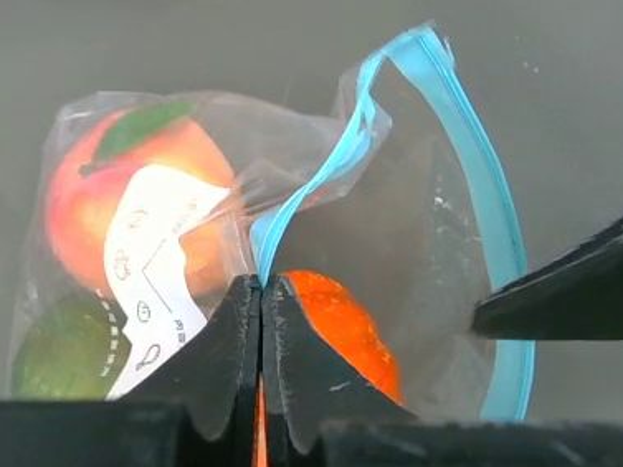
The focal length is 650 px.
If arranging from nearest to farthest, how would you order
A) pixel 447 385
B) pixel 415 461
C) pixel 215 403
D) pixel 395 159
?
pixel 415 461 → pixel 215 403 → pixel 447 385 → pixel 395 159

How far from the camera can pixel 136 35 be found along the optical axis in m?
0.32

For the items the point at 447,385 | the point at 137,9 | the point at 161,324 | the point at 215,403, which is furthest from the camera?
the point at 137,9

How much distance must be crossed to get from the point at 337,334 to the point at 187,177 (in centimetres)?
6.6

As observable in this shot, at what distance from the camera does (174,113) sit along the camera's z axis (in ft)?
0.72

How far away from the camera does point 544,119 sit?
0.999 ft

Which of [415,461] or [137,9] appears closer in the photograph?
[415,461]

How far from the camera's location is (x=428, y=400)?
0.887ft

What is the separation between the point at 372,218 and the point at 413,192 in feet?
0.07

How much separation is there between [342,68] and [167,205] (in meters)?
0.16

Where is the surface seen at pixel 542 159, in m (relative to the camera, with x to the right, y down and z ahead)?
(0.104, -0.034, 0.299)

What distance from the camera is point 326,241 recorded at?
0.29 m

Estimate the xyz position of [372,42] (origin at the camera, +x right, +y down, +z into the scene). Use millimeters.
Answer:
(30, -94, 315)

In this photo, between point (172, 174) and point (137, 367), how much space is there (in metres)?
0.06

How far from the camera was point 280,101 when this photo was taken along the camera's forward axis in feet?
1.00

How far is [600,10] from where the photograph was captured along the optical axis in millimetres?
320

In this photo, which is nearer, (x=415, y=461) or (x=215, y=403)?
(x=415, y=461)

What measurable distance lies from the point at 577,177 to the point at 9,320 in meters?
0.26

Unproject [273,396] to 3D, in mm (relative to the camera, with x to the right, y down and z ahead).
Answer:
(-5, 21, 84)

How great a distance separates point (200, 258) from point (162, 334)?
23 millimetres

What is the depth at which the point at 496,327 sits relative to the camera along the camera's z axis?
17.7 centimetres

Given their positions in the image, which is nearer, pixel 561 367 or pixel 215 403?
pixel 215 403

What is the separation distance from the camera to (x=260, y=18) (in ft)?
1.04
